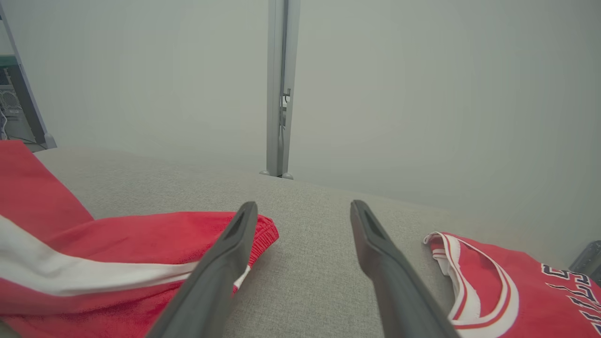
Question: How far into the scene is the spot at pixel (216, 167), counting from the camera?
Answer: 46.7 cm

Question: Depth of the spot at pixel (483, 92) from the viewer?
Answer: 52.8 cm

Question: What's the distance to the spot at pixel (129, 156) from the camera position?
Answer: 47.6 cm

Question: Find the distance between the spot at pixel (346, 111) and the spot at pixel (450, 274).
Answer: 48.8 cm

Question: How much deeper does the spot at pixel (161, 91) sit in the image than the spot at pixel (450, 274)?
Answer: 47.0 cm

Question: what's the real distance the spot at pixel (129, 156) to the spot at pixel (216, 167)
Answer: 18.8 cm

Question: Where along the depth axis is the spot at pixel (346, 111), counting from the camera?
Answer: 62.5 cm

